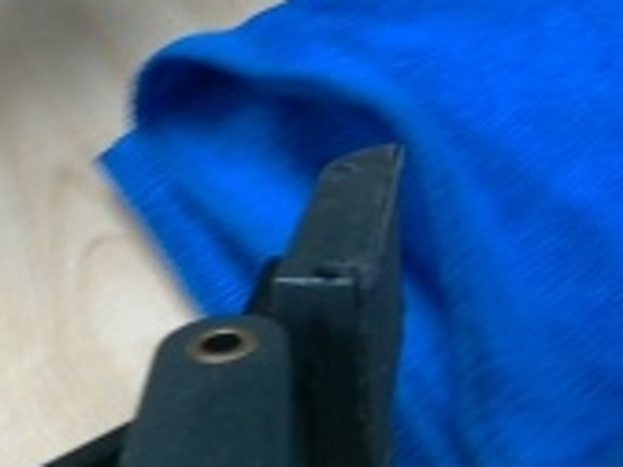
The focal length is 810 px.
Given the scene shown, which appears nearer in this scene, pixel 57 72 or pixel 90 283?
pixel 90 283

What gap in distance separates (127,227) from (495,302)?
10.8 centimetres

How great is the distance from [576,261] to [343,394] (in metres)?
0.084

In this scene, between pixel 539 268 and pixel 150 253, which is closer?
pixel 539 268

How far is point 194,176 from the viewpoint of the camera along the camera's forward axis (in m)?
0.178

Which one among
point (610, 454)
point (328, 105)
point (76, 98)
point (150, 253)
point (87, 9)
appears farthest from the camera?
point (87, 9)

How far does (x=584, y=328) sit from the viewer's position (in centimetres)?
13.2

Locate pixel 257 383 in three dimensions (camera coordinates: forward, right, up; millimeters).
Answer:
(66, -4, -12)

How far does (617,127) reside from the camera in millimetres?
160

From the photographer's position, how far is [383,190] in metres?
0.090

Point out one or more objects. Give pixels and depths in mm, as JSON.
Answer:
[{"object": "cloth", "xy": [569, 31], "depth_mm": 177}]

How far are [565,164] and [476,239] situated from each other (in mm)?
26

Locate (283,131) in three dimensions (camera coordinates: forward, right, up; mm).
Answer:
(181, -6, 23)

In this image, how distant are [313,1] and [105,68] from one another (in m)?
0.078

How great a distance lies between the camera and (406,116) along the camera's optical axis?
166 millimetres

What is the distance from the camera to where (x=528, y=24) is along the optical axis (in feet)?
0.601

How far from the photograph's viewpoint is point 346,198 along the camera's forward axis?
8.9 centimetres

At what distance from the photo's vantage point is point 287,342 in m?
0.071
